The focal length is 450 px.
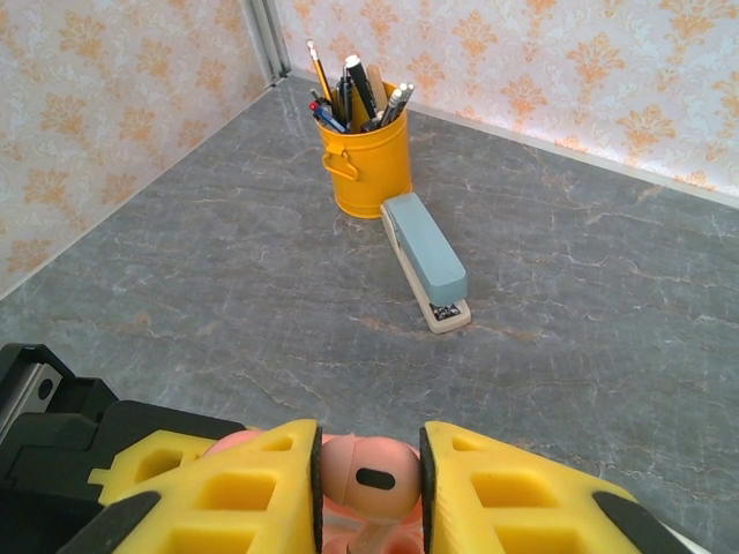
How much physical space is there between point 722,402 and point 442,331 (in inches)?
8.85

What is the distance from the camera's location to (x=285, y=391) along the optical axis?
0.399 m

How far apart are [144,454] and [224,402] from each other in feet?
0.980

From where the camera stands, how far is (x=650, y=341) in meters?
0.388

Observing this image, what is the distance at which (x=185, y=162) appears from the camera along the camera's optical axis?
618 millimetres

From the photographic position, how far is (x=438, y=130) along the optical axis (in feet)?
1.952

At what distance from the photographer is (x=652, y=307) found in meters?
0.406

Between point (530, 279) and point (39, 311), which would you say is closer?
point (530, 279)

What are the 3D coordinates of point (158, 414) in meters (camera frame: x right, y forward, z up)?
(-0.060, 0.126, -0.040)

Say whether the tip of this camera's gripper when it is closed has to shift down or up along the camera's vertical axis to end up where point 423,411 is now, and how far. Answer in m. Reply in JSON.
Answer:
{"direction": "down", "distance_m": 0.080}

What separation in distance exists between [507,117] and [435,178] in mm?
146

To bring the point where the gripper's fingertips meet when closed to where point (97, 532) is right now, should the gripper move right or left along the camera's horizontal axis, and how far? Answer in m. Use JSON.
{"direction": "left", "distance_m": 0.034}

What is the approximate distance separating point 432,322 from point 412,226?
9.1cm

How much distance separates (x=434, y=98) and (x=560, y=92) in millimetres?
179

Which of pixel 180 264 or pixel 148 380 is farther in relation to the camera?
pixel 180 264

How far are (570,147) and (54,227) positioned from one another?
683 mm

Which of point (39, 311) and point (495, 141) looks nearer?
point (39, 311)

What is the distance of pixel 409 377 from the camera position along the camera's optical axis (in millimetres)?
394

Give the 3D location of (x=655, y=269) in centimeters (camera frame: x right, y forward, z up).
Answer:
(27.0, 43.0, 0.4)

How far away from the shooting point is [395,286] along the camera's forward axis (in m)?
0.453

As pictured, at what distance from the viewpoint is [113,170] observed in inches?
24.80

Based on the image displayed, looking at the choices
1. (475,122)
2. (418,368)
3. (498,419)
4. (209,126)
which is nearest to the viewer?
(498,419)

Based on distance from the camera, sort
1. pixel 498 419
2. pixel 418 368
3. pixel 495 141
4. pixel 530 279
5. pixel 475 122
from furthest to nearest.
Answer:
pixel 475 122 → pixel 495 141 → pixel 530 279 → pixel 418 368 → pixel 498 419

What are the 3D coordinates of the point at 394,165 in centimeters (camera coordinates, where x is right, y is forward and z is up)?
(2.1, 46.6, 11.1)

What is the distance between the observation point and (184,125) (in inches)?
27.24

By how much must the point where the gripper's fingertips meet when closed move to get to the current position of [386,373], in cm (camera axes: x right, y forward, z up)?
(1.0, 30.5, -5.3)

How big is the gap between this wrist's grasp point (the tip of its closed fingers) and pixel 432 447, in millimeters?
19
